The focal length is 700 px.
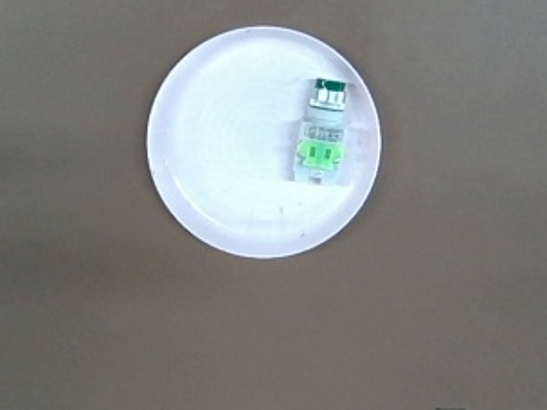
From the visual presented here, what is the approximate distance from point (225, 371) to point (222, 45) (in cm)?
27.6

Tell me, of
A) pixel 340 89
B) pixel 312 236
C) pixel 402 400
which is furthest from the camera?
pixel 402 400

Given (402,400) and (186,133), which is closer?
(186,133)

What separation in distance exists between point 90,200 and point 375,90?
0.817 ft

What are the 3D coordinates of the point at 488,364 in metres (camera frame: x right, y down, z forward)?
(0.185, 0.137, 0.608)

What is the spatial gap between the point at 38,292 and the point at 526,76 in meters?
0.44

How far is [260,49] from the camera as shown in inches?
21.52

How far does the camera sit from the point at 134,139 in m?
0.57

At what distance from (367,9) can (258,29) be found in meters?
0.09

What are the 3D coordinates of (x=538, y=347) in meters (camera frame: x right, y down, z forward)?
(0.228, 0.122, 0.605)

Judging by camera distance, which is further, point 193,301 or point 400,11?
point 193,301

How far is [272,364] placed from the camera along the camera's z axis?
0.61 meters

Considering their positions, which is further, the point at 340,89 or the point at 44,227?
the point at 44,227

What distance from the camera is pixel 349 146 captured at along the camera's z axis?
22.07 inches

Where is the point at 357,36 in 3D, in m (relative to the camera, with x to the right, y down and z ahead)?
(0.066, -0.134, 0.549)

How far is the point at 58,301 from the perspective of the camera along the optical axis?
59.4 centimetres

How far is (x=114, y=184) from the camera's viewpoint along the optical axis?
22.57 inches

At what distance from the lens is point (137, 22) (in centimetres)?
54.6

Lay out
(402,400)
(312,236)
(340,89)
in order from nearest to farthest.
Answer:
(340,89), (312,236), (402,400)

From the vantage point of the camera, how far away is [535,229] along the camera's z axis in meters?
0.58

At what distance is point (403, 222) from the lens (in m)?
0.58

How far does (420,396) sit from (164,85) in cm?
34.3

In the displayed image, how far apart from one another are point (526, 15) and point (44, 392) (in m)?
0.51
